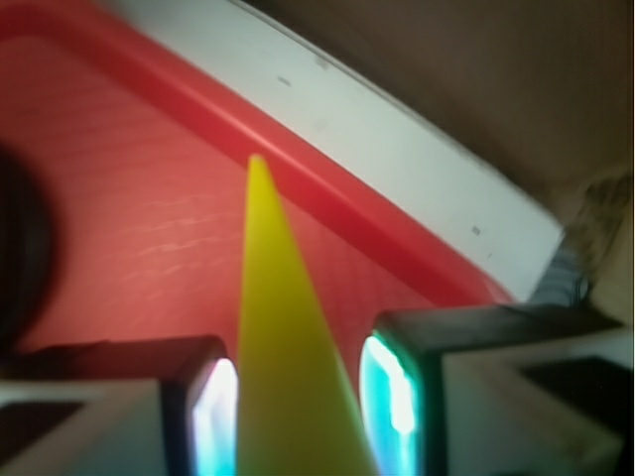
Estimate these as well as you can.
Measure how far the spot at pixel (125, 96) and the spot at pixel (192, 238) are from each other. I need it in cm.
6.1 centimetres
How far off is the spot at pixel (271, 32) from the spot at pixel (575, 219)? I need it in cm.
15.6 centimetres
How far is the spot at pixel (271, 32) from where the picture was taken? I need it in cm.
13.3 centimetres
